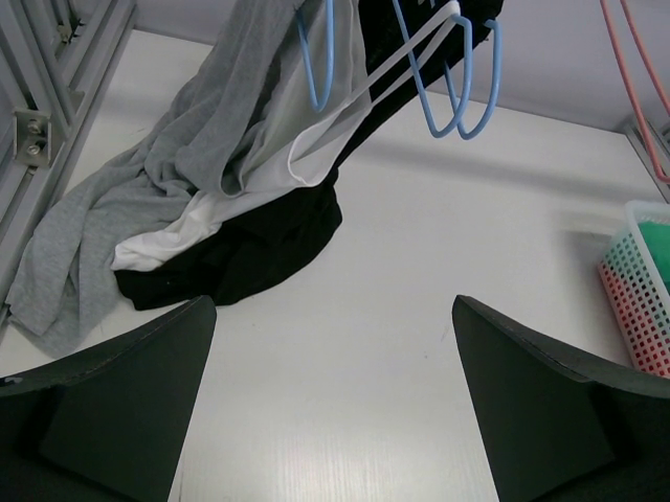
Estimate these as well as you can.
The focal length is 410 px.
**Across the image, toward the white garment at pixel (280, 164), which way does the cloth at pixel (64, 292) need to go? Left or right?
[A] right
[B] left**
A

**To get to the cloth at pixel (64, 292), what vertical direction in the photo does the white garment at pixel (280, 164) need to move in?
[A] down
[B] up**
A

